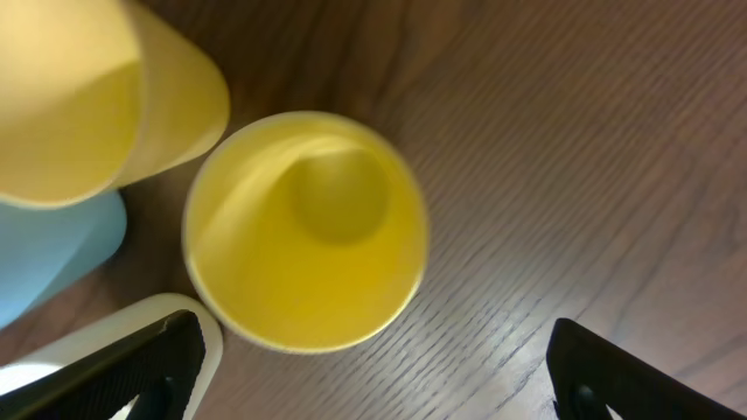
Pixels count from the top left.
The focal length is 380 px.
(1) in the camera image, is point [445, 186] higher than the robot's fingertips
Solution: Yes.
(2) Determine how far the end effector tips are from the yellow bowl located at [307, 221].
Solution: I estimate 113 mm.
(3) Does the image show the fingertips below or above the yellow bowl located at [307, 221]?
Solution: In the image, the fingertips are below the yellow bowl located at [307, 221].
